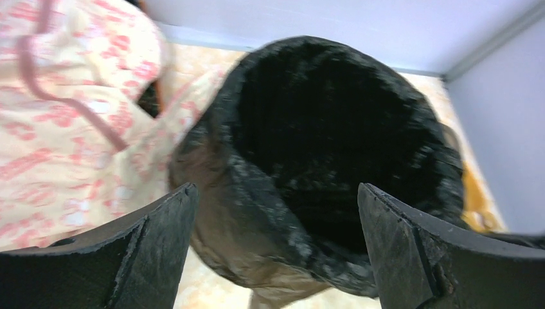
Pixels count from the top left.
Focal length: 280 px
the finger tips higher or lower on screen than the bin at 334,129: Lower
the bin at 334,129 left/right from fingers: Right 8 cm
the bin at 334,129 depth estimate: 39 cm
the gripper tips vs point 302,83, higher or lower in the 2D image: Lower
